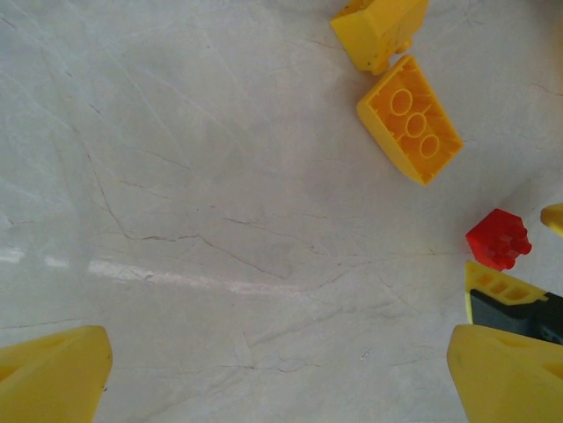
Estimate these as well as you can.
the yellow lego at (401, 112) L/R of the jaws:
right
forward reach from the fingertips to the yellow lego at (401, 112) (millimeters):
109
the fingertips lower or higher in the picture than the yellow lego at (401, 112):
lower
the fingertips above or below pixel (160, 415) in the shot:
above
